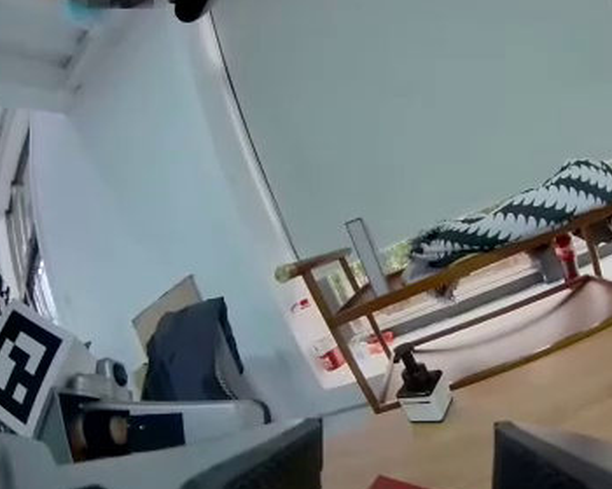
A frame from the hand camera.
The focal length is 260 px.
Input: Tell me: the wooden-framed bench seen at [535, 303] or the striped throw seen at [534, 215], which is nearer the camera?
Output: striped throw
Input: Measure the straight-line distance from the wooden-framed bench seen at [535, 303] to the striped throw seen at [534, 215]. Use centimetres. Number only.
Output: 43.3
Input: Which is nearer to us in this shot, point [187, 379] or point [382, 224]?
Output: point [187, 379]
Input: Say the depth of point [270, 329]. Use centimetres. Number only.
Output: 95.6
